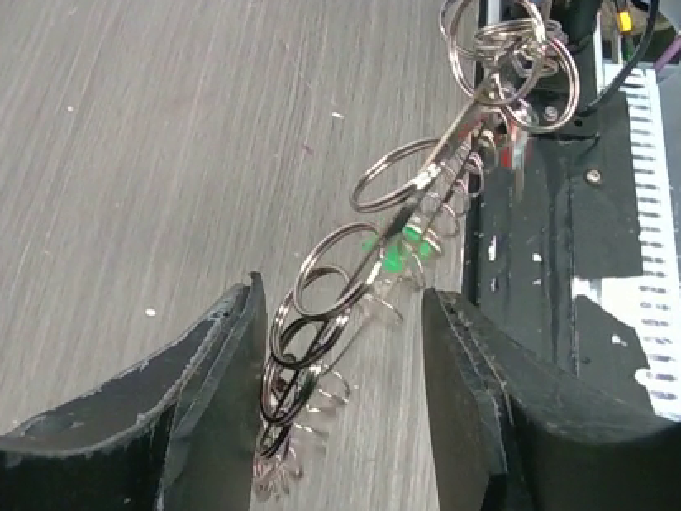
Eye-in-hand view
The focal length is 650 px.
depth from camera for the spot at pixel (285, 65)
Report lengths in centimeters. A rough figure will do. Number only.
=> 48
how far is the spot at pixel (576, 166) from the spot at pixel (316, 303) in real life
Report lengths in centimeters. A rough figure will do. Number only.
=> 20
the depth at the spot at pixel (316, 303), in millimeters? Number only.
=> 404
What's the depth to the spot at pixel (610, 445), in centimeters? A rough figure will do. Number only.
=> 5
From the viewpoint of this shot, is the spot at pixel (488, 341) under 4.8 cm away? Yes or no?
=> no
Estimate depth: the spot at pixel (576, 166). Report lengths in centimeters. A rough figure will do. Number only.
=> 44
